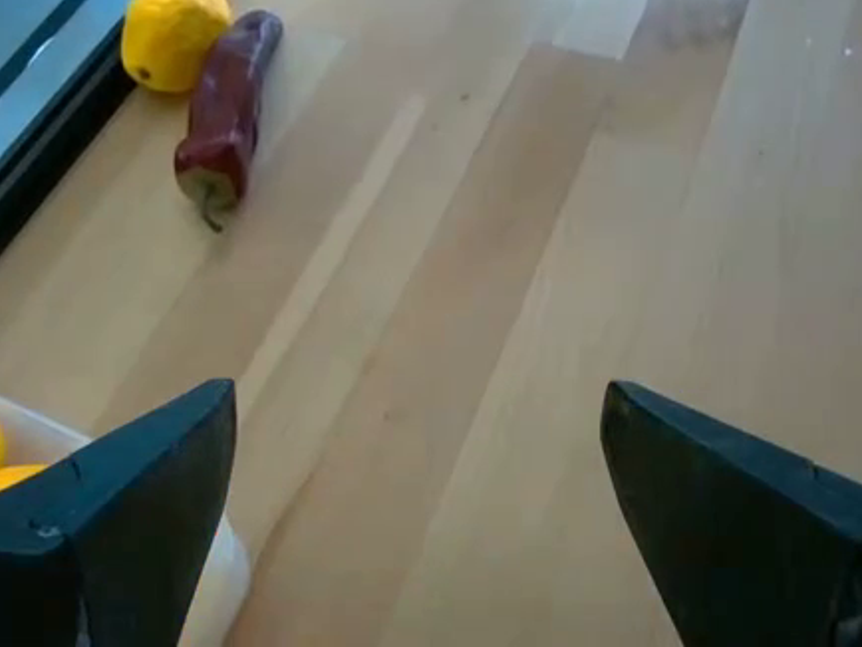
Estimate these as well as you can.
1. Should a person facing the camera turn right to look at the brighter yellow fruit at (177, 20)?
yes
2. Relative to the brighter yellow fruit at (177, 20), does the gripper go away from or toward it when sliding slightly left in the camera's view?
toward
